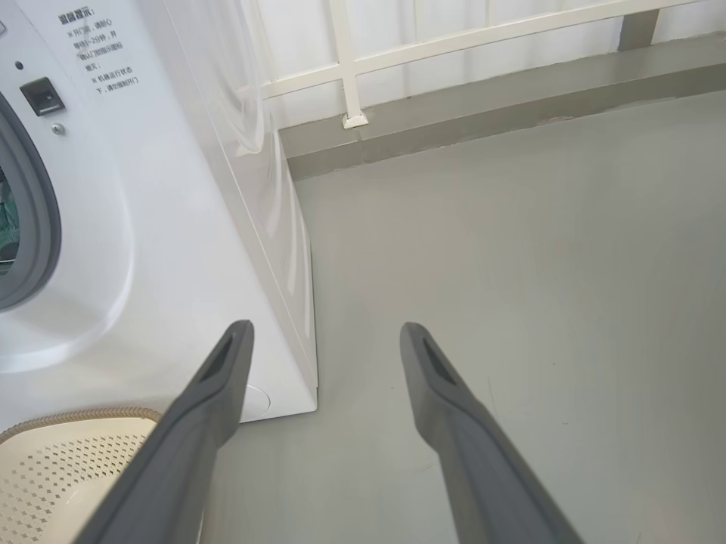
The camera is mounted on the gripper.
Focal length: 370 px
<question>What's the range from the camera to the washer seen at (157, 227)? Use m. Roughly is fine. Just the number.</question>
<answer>0.27</answer>
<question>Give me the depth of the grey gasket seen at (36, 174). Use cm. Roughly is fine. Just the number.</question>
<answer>25</answer>
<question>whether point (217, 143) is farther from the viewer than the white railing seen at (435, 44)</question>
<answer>no</answer>
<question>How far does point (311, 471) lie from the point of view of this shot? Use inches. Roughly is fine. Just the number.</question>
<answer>18</answer>
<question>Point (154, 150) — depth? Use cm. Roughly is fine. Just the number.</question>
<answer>23</answer>
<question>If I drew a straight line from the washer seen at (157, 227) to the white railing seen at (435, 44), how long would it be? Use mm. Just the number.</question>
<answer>823</answer>
